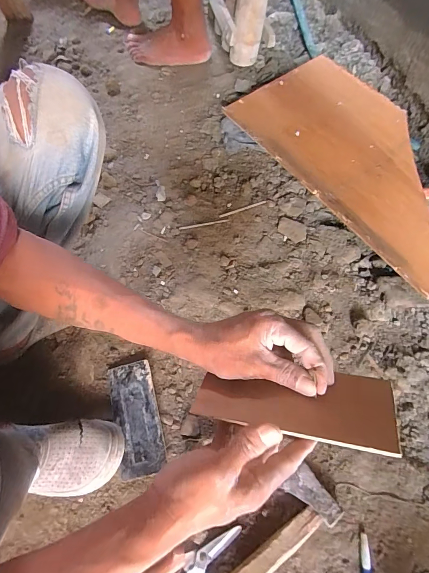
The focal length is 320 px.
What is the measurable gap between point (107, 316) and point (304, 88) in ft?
2.548

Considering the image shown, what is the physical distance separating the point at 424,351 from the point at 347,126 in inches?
20.01

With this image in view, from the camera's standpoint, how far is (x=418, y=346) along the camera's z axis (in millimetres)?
604

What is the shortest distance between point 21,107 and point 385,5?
0.897 meters

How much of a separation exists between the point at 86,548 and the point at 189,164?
28.36 inches

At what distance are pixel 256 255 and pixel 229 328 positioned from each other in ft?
1.257

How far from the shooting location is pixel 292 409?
29.7 centimetres

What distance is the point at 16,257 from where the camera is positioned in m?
0.311

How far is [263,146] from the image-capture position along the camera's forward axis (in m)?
0.724

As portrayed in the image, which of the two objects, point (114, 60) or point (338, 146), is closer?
point (338, 146)

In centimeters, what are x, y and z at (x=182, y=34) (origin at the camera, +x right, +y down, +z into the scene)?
(-9.0, -68.6, 86.0)

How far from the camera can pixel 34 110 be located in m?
0.325

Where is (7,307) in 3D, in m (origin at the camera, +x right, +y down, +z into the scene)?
(-0.312, 0.031, 0.465)

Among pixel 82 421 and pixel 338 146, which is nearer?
pixel 82 421

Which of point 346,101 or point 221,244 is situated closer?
point 221,244

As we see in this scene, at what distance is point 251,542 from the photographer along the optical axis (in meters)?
0.482

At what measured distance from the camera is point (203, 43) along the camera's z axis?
0.883m

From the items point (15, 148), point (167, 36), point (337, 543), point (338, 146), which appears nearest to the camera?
point (15, 148)

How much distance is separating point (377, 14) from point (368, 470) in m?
0.992

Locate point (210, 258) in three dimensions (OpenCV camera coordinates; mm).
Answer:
(-11, -58, 668)

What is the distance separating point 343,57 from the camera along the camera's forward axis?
2.794ft

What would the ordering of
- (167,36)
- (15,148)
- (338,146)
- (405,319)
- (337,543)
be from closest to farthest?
(15,148)
(337,543)
(405,319)
(338,146)
(167,36)

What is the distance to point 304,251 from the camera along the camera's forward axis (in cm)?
67.0
